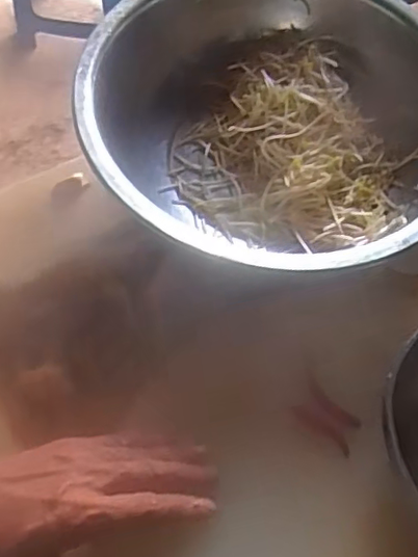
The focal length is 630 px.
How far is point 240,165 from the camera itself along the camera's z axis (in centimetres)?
64.0

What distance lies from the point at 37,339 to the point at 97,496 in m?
0.165

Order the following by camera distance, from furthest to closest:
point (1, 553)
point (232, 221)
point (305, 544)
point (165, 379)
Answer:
point (232, 221), point (165, 379), point (305, 544), point (1, 553)

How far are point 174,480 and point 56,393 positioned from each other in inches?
5.31

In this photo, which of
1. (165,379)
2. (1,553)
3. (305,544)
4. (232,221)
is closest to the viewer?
(1,553)

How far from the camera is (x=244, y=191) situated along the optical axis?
62.7 centimetres

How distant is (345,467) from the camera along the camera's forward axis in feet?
1.549

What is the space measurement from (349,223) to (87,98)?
0.264 m

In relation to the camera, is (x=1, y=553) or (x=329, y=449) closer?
(x=1, y=553)

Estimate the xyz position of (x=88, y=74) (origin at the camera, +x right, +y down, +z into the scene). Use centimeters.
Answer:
(-10.7, -18.2, 54.4)

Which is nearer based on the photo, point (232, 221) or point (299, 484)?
point (299, 484)

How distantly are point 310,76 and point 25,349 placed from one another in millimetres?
383

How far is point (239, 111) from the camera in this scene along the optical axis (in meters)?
0.644

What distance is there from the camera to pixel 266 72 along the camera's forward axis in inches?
25.70

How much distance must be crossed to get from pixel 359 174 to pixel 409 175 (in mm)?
51

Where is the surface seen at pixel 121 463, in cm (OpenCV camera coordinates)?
(-5.8, 12.2, 44.3)

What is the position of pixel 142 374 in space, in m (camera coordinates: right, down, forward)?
(-0.052, 0.074, 0.512)

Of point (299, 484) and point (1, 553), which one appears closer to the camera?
point (1, 553)

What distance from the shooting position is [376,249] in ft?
1.613

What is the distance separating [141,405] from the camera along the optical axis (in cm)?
50.5

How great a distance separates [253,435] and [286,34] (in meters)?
0.437

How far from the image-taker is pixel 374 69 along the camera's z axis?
0.666 m

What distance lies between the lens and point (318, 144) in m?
0.606
